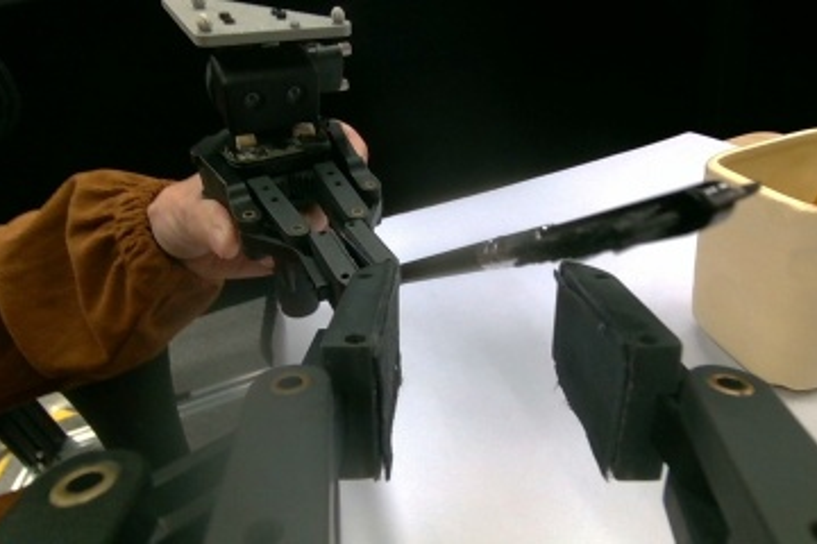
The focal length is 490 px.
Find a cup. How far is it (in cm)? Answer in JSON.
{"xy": [804, 275], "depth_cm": 21.6}
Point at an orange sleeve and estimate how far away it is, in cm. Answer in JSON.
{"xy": [76, 300], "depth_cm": 28.6}
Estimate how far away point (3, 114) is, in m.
0.774
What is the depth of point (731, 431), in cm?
5.8
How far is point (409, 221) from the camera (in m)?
0.524
